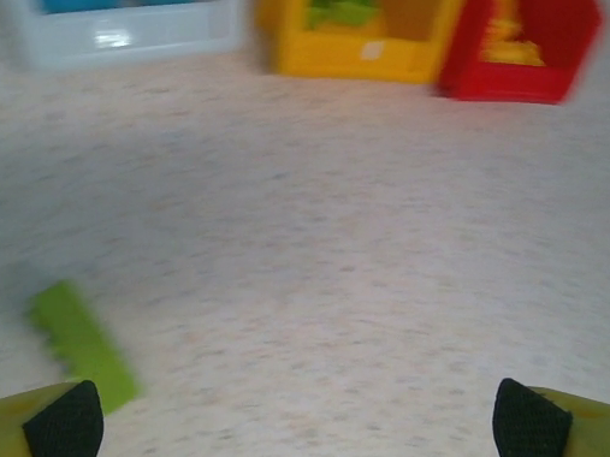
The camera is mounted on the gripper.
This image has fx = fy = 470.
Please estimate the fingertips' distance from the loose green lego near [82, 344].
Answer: 15.1 cm
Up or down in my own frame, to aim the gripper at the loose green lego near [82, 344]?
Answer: down
